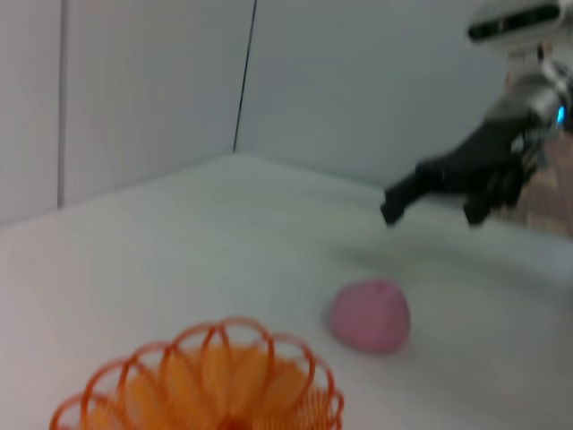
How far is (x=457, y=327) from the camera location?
0.522 m

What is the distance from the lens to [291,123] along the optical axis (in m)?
0.958

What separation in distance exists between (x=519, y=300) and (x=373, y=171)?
388 mm

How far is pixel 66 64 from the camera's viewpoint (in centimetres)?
57.2

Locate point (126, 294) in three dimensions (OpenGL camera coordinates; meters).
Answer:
(-0.137, -0.068, -0.486)

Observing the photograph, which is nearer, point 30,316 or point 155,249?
point 30,316

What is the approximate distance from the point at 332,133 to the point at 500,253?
353 millimetres

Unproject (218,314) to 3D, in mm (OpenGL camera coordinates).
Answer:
(-55, -85, -477)

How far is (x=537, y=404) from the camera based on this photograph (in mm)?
432

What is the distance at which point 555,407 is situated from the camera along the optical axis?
17.01 inches

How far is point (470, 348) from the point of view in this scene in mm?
493

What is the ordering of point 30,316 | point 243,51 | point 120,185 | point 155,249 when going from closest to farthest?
point 30,316
point 155,249
point 120,185
point 243,51

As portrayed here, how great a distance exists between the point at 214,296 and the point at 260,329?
64 millimetres

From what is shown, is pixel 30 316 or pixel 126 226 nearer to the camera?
pixel 30 316

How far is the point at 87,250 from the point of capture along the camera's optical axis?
1.811 feet

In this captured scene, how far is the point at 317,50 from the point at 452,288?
0.483 m

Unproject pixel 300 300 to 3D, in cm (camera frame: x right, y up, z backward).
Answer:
(1.9, -8.0, -52.3)

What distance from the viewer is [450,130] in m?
0.873

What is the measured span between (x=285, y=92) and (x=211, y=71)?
154 mm

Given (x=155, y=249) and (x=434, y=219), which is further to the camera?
(x=434, y=219)

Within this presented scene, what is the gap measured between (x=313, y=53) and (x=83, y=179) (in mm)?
449

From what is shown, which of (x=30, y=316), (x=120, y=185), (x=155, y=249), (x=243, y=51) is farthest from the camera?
(x=243, y=51)

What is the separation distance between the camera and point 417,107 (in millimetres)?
879
